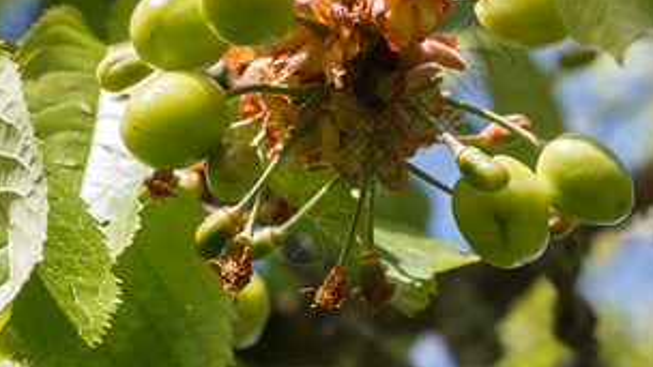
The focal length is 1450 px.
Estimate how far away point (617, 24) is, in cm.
14.8
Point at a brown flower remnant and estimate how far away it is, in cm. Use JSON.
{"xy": [353, 65], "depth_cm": 16.7}
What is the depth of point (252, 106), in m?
0.173
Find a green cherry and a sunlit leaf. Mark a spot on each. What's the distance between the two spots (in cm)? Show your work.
Green cherry: at (503, 217), depth ≈ 15.8 cm
Sunlit leaf: at (1, 157), depth ≈ 14.6 cm
Gap in the image plane ≈ 5.2 cm
Depth gap = 15.8 − 14.6 = 1.2 cm
Total distance = √(gap in the image plane² + depth gap²) = √(5.2² + 1.2²) = 5.3 cm
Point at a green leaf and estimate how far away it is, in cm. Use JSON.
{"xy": [67, 155], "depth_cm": 17.7}
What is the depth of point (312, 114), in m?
0.168
